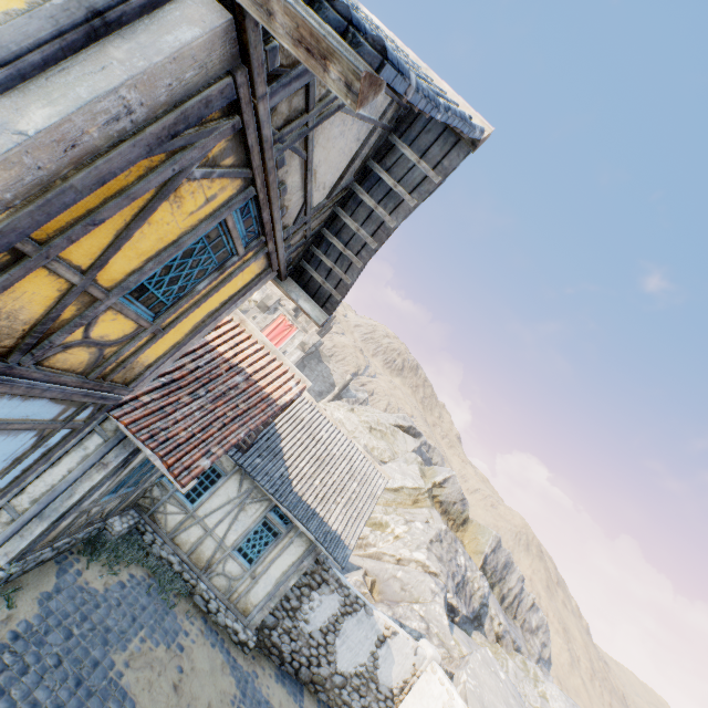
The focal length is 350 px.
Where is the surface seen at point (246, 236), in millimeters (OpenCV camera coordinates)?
(-1362, -1487, 4469)

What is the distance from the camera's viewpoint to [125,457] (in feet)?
21.5

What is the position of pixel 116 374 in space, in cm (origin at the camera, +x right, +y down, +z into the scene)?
(-302, 26, 451)

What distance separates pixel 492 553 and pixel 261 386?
3165cm

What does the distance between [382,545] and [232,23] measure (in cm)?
2510

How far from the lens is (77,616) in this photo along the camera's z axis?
6.80 meters

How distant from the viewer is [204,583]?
10.2m

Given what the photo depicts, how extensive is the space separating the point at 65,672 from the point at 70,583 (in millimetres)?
1818

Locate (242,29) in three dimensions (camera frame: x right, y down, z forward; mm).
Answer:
(-729, -2130, 2322)

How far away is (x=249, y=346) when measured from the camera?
8906 millimetres

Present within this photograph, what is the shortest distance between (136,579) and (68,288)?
9068 millimetres

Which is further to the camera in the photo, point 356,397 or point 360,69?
point 356,397

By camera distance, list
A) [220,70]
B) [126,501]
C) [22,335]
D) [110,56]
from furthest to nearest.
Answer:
1. [126,501]
2. [22,335]
3. [220,70]
4. [110,56]

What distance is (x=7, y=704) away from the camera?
16.2ft

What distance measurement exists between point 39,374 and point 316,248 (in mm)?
4182

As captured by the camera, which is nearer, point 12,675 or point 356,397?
point 12,675

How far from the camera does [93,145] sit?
224 cm

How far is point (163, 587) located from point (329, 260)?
9475 mm

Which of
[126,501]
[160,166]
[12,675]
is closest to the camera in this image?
[160,166]

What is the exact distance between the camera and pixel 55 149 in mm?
2098

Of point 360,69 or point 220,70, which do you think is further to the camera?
point 220,70

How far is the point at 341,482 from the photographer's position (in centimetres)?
1227

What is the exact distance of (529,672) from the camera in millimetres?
21219
